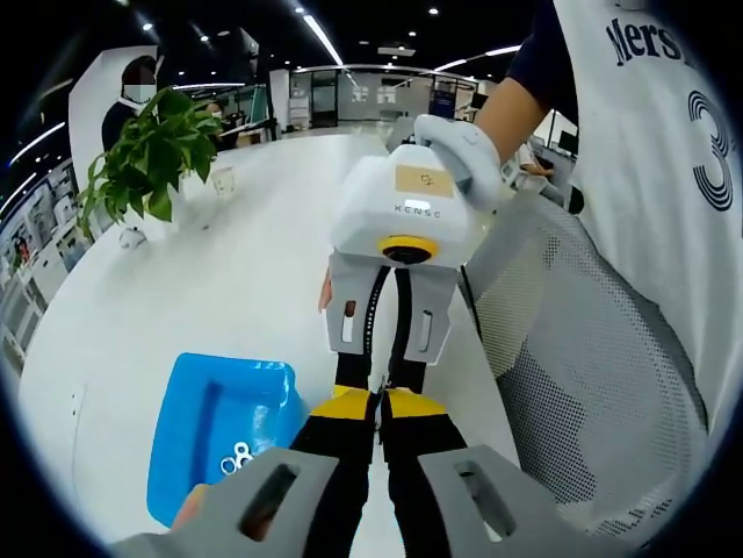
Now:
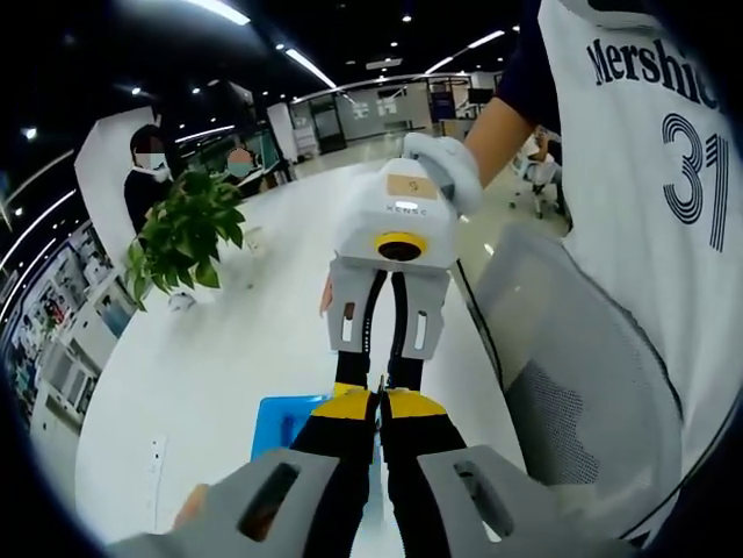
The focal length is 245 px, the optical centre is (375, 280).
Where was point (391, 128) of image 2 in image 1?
[386, 116]
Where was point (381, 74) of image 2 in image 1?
[390, 62]
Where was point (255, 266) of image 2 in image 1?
[218, 209]
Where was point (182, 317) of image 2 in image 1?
[130, 255]
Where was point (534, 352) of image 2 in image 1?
[532, 342]
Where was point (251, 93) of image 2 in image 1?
[258, 46]
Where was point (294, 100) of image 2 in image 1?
[297, 69]
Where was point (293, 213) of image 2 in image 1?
[270, 166]
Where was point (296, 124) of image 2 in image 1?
[293, 94]
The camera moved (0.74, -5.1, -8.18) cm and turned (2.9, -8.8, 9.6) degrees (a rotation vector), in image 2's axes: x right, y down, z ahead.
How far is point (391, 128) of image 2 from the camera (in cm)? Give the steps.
In image 1: (386, 116)
Lens distortion: too large to triangulate
Depth by eye ≈ 502.2 cm
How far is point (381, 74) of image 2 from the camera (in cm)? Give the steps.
In image 1: (390, 62)
Lens distortion: too large to triangulate
Depth by eye ≈ 426.3 cm
